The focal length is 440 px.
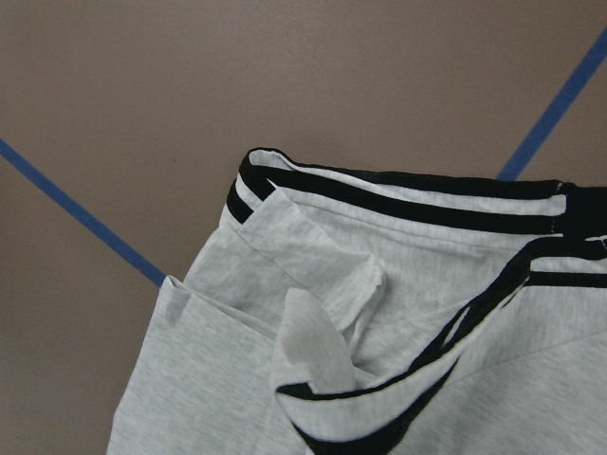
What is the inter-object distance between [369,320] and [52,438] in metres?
0.247

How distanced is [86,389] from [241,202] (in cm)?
17.6

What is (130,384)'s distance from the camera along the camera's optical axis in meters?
0.306

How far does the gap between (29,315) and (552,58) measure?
39.1 centimetres

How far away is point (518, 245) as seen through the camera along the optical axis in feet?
0.837

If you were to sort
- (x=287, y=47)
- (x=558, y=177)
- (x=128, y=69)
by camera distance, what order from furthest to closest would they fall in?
(x=128, y=69)
(x=287, y=47)
(x=558, y=177)

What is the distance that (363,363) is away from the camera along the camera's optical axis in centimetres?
27.3

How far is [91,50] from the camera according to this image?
0.321m

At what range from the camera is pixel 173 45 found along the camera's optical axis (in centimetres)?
30.3

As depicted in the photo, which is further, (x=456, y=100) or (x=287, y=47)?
(x=287, y=47)

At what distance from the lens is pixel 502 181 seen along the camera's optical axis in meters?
0.258

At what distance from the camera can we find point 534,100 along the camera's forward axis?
0.256m

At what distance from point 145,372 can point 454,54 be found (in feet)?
0.948

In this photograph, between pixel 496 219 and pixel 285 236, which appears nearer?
pixel 496 219

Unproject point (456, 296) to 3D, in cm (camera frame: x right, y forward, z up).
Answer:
(9.1, 26.2, -4.2)

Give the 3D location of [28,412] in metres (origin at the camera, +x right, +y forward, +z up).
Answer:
(-0.204, 0.322, -0.138)

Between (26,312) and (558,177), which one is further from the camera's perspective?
(26,312)

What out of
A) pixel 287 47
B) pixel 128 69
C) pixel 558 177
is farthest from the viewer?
pixel 128 69

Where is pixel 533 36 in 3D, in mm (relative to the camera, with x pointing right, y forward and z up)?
(135, 258, 112)

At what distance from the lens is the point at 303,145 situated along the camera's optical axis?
0.285m

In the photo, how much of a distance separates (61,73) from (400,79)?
0.814 feet

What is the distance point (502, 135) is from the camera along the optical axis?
0.847 ft

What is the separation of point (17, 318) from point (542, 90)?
0.389 m
